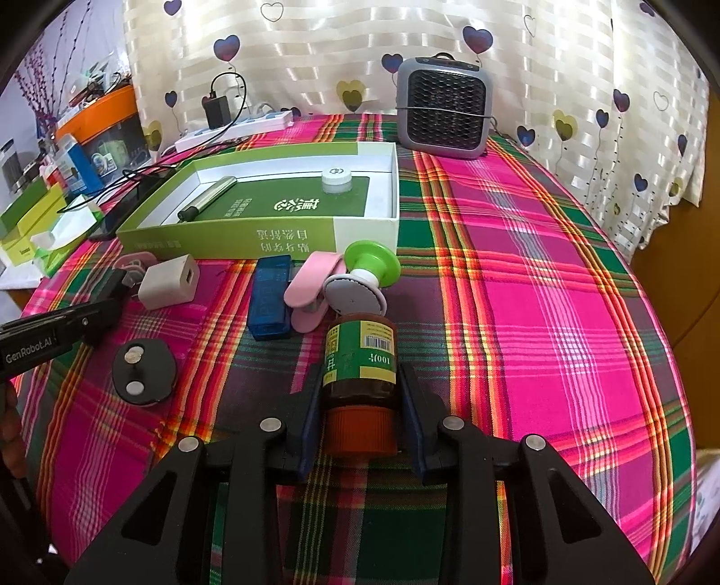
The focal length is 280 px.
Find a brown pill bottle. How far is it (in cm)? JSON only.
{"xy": [361, 394], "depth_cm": 9.4}
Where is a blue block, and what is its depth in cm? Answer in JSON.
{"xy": [268, 317], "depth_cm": 13.5}
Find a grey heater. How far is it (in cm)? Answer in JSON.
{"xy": [443, 96], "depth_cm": 24.5}
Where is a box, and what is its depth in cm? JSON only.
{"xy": [296, 226], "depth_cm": 15.8}
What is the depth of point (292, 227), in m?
0.159
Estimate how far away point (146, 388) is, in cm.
10.6
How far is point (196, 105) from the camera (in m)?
0.451
